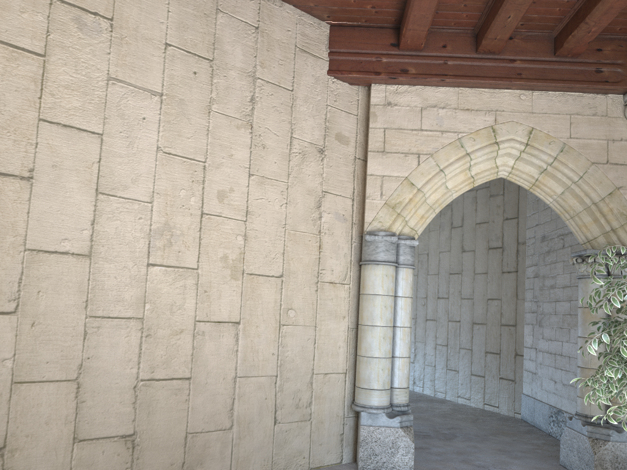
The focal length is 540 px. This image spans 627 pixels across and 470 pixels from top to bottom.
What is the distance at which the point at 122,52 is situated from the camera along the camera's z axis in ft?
10.2

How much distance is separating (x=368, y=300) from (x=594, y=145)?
2107mm

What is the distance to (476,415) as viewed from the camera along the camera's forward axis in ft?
21.4

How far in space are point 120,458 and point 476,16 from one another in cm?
377

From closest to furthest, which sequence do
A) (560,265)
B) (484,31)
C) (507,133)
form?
(484,31), (507,133), (560,265)

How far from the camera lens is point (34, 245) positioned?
9.14 ft

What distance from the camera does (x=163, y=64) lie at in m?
3.27

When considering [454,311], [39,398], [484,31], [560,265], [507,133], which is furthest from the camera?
[454,311]

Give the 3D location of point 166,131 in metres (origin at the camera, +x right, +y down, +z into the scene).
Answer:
(-0.89, -0.78, 3.28)

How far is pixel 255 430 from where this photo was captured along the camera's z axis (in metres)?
3.61

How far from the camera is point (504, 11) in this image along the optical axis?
139 inches

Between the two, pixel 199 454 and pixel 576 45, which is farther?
pixel 576 45

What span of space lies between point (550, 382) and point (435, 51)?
3624mm

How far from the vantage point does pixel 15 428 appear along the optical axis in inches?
106

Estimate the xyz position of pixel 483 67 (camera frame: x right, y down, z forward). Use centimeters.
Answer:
(129, -147, 412)

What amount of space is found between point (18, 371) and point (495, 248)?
19.2 feet

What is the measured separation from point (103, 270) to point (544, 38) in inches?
140

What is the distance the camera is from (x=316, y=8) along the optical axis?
13.0ft

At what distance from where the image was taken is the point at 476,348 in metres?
7.21

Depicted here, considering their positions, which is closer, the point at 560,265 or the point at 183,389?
the point at 183,389

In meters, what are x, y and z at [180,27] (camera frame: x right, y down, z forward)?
(-0.82, -1.44, 3.36)

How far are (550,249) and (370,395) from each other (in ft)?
10.1

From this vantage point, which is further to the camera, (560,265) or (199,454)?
(560,265)
